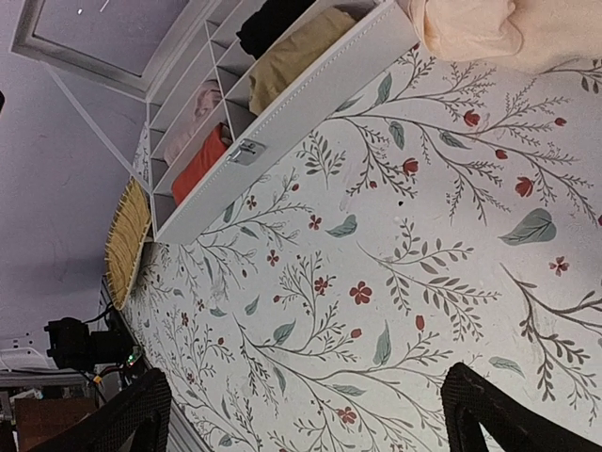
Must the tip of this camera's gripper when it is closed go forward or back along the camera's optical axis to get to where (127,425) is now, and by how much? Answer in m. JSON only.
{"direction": "back", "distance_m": 0.029}

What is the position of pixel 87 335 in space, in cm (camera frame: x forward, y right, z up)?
(45.8, -38.3, -19.8)

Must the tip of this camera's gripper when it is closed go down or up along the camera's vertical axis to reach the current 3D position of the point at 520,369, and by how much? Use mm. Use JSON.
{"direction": "down", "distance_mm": 31}

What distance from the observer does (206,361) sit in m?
0.337

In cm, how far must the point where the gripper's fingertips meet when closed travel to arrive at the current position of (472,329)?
12.3

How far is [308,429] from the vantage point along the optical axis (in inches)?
9.16

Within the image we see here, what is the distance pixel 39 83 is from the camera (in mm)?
445

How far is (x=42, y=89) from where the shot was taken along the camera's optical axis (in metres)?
0.455

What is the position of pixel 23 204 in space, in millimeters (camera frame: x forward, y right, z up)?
(496, -584, 40)

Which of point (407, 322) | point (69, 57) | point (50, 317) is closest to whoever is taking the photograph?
point (407, 322)

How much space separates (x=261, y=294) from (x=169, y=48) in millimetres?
373

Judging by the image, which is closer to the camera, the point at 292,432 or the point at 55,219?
the point at 292,432

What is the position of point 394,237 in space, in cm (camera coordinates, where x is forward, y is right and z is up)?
(20.8, 6.1, -0.9)

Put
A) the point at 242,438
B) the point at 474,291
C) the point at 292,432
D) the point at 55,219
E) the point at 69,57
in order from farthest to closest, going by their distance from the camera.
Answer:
the point at 55,219
the point at 69,57
the point at 242,438
the point at 292,432
the point at 474,291

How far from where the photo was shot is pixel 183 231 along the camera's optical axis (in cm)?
34.8

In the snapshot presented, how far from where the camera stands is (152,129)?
41.8cm

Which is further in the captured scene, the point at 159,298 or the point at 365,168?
the point at 159,298

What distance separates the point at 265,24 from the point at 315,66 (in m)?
0.083

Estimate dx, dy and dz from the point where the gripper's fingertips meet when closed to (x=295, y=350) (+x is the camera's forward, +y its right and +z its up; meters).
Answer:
(0.159, -0.007, -0.053)

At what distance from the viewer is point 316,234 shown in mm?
252

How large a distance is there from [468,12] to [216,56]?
270mm

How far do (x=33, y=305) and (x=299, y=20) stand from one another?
0.805 metres

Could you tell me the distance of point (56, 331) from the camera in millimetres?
414

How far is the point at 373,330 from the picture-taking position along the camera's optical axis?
0.685 ft

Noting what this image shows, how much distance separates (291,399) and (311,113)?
241mm

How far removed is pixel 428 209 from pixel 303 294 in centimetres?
11.9

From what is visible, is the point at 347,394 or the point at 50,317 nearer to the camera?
the point at 347,394
